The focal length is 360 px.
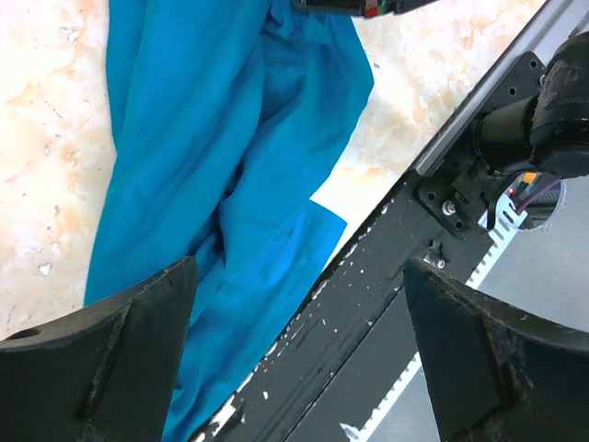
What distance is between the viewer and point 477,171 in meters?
0.340

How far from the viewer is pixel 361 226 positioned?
325mm

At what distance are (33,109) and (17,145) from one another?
0.028 m

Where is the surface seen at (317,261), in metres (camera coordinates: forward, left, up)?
(0.311, -0.015, -0.035)

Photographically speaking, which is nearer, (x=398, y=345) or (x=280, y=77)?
(x=280, y=77)

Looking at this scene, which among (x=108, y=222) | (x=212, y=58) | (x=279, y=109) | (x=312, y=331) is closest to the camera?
(x=108, y=222)

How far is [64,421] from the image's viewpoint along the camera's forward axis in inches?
2.79

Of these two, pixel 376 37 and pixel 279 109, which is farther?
pixel 376 37

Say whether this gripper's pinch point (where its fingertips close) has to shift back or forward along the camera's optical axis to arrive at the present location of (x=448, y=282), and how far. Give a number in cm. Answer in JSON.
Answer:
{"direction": "back", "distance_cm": 3.8}

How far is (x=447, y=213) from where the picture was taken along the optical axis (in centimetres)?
33.8

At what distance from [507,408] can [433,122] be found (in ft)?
1.025

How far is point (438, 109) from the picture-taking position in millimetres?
344

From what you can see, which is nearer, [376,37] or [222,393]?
[222,393]

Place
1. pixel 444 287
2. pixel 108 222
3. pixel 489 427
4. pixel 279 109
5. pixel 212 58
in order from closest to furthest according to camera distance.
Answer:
pixel 489 427 → pixel 444 287 → pixel 108 222 → pixel 212 58 → pixel 279 109

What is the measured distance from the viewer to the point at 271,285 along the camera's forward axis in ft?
0.985

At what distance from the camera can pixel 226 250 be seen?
248mm

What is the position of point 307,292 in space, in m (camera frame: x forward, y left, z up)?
(0.309, -0.007, -0.061)

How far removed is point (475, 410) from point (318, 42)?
11.19 inches

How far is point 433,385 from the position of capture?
11.7 cm

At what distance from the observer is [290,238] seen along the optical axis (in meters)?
0.303

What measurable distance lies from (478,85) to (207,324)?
1.116ft

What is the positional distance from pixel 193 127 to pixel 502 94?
30.5 centimetres

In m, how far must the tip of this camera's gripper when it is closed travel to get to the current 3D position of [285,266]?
0.157

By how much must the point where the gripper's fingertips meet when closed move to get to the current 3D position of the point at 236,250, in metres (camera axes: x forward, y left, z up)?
(0.099, 0.044, 0.000)

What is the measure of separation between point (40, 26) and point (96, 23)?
0.120 feet

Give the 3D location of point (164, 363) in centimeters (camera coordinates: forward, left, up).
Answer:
(11.6, 4.4, -4.6)

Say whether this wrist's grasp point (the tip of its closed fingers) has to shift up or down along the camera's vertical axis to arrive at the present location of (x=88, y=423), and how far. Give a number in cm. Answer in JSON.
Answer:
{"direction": "down", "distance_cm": 2.5}
